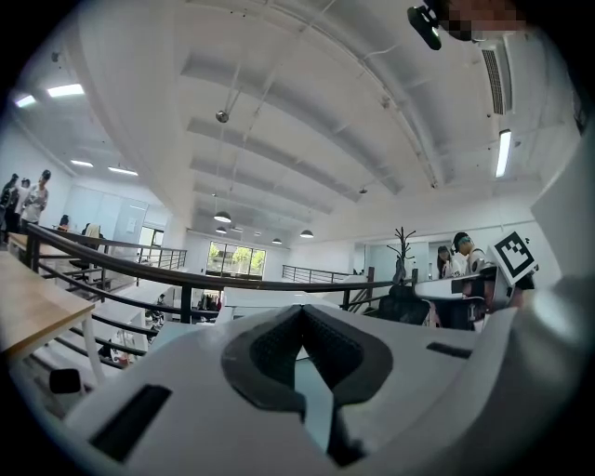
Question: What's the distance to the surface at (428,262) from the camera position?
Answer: 3.93 meters

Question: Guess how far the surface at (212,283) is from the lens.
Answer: 0.71 meters

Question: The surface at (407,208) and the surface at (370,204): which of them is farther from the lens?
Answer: The surface at (370,204)

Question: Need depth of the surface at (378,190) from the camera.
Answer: 4.12 meters

